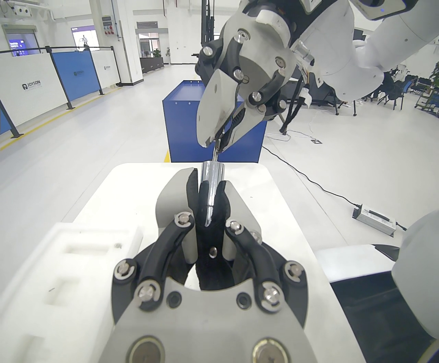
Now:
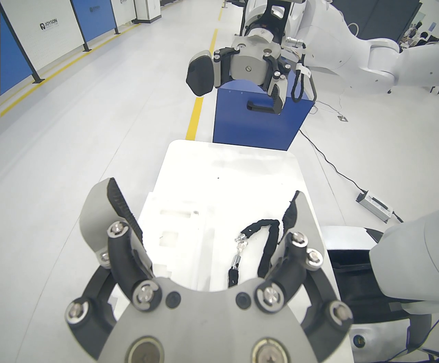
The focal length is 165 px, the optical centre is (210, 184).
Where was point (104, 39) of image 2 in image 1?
[88, 99]
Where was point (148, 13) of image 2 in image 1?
[131, 77]
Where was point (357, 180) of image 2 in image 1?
[348, 195]
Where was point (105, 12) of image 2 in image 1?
[89, 76]
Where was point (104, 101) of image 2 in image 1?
[78, 149]
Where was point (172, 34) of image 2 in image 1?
[152, 92]
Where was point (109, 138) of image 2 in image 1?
[76, 182]
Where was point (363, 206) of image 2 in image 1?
[361, 222]
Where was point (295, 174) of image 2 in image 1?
[266, 184]
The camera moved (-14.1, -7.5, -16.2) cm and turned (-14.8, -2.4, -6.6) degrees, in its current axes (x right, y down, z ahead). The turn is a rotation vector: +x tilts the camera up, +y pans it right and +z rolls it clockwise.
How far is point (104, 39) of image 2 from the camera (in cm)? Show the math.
In image 1: (88, 99)
Lens distortion: too large to triangulate
Estimated depth ≈ 359.8 cm
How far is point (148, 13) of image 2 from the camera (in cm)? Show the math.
In image 1: (131, 77)
Lens distortion: too large to triangulate
Estimated depth ≈ 429.8 cm
